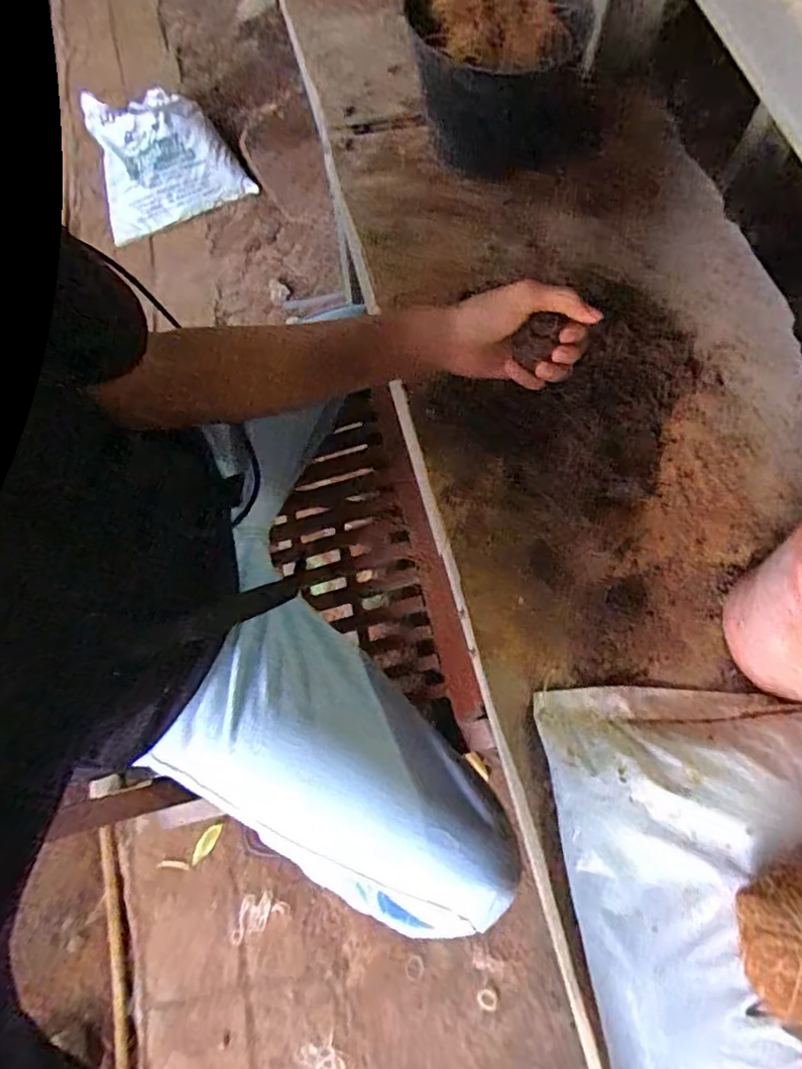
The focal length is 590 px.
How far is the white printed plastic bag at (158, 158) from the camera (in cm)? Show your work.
Opposite edges: (82, 92), (120, 248)
Actual size: about 38.2 cm
Size in pixels = sqrt((120 - 82)^2 + (248 - 92)^2) = 161 px
Distance = focal length * actual size / size in pixels = 590 * 38.2 / 161 = 140.0 cm
